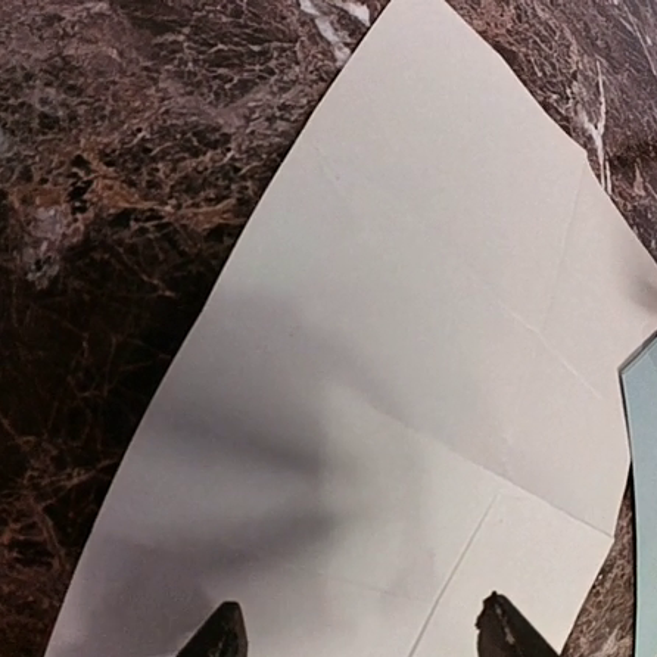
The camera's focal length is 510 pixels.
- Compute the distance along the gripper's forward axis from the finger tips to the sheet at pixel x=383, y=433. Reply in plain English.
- Along where the gripper points, the separation between its tips and the sheet at pixel x=383, y=433 is 1.6in.
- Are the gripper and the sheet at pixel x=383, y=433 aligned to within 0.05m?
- yep
